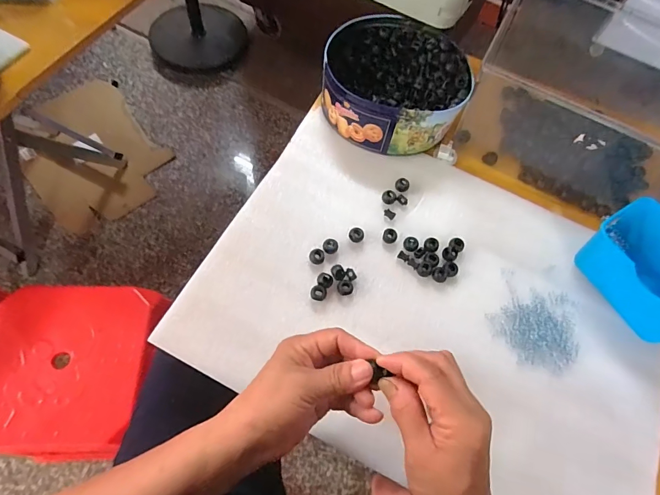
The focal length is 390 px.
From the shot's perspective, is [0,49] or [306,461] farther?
[306,461]

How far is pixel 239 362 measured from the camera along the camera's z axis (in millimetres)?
395

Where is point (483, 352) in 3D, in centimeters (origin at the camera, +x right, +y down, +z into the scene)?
(16.9, 11.5, 42.5)

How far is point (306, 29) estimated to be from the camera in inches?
44.70

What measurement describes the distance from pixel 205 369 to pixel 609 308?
0.452 metres

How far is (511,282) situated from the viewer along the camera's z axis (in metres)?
0.457

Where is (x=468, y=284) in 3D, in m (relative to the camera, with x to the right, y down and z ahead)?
(0.161, 0.043, 0.452)

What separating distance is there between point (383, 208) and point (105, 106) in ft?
3.536

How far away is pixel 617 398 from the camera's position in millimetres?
409

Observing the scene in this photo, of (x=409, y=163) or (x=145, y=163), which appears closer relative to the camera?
(x=409, y=163)

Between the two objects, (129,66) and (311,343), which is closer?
(311,343)

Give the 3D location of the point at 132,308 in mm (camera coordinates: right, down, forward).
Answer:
(-323, 100, 632)

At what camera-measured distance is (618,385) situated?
416 mm

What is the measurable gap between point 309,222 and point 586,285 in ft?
1.110

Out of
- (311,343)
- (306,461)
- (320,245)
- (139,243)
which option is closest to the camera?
(311,343)

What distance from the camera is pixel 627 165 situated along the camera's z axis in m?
0.523

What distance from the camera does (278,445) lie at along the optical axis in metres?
0.288

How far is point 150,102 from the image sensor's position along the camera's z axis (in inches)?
46.38

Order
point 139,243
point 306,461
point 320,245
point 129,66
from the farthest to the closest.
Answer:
point 129,66 > point 139,243 > point 306,461 > point 320,245

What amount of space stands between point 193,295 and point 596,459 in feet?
1.458

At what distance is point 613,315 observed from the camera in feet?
1.447

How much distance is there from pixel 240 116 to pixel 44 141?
1.752 feet

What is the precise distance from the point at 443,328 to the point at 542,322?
0.112m
